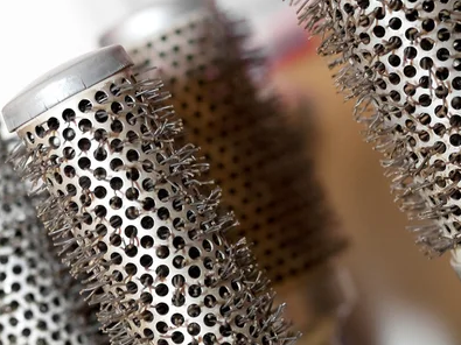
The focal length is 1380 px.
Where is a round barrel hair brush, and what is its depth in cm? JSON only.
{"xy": [186, 303], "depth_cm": 33.6}
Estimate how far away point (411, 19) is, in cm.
32.7
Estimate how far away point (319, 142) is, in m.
0.49
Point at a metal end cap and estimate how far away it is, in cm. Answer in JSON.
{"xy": [64, 84], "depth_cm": 33.1}
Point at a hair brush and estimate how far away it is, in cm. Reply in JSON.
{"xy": [279, 239], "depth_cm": 41.9}
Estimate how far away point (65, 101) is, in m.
0.33
